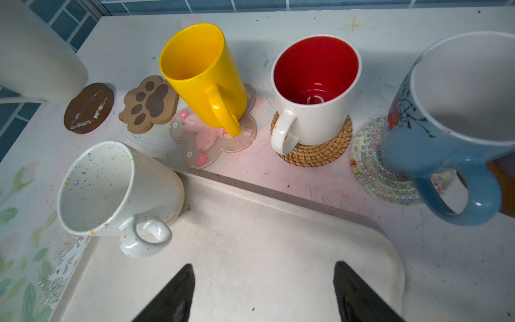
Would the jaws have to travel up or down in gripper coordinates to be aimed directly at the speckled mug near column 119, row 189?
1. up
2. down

2

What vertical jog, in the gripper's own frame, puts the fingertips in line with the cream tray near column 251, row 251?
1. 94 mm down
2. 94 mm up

1

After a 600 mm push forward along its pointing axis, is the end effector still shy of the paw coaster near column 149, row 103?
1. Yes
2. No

2

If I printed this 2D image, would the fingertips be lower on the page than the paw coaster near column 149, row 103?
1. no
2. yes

2

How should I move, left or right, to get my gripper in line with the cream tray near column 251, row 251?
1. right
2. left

2

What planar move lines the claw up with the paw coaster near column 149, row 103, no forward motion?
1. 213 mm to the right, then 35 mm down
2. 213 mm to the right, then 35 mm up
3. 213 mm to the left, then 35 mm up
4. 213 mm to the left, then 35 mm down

3

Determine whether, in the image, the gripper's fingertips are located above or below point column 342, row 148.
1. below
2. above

1

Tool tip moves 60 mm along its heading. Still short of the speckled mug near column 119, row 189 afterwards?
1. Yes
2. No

1

